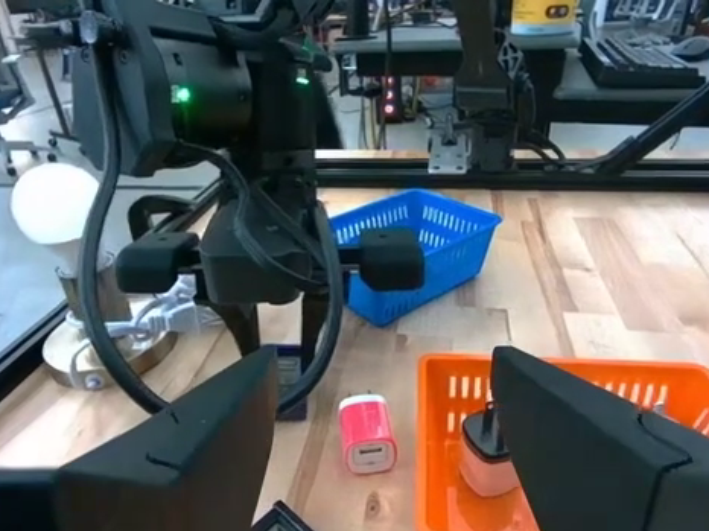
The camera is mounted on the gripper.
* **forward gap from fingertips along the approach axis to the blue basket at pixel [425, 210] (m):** 0.38
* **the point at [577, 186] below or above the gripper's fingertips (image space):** above
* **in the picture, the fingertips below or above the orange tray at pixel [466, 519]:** above
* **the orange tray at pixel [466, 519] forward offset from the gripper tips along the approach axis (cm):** 10
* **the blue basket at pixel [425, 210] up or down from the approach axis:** down
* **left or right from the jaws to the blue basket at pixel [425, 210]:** right
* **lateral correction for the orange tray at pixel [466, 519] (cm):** 5 right
